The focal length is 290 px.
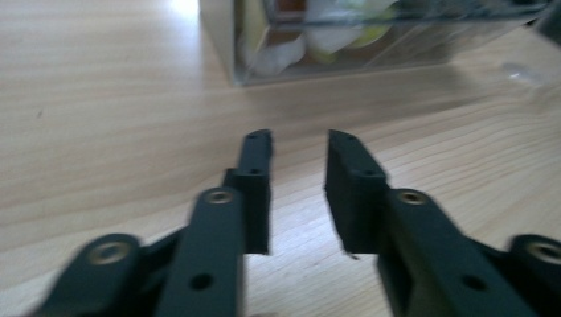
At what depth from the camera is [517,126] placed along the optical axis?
0.277 m

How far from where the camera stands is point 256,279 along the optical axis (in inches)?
5.95

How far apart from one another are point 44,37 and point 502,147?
404 millimetres

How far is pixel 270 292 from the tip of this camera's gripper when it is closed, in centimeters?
7.8

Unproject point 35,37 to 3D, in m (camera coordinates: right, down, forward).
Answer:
(-0.202, -0.100, 0.234)

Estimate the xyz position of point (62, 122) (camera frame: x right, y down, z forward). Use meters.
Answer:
(-0.145, -0.024, 0.190)

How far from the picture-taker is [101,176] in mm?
171

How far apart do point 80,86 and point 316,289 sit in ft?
0.711

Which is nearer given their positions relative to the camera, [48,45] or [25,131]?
[25,131]

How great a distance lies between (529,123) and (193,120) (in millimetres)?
321

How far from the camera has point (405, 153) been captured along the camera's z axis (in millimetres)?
227

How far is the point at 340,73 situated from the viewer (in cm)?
27.2

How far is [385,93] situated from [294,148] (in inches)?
4.78

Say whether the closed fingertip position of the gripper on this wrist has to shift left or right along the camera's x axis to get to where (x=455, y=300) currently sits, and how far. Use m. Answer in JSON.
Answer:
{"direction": "right", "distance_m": 0.019}

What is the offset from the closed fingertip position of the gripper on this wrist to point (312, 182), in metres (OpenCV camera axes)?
(0.012, 0.014, 0.083)

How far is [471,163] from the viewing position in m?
0.234

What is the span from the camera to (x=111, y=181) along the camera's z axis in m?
0.171

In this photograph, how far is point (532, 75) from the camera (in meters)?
0.346

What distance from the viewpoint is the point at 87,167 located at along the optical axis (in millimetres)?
174

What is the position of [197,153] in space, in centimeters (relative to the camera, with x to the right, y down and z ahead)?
(-5.6, -0.3, 19.3)

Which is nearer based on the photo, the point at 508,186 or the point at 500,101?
the point at 508,186

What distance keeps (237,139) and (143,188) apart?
70 millimetres

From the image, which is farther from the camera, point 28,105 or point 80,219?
point 28,105

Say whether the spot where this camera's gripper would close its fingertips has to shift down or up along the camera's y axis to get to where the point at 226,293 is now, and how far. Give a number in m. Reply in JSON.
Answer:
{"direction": "down", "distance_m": 0.021}

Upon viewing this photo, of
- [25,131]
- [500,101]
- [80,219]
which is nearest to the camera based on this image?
[80,219]

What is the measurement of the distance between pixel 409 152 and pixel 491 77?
0.626ft

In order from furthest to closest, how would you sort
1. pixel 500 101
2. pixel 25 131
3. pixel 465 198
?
pixel 500 101
pixel 465 198
pixel 25 131
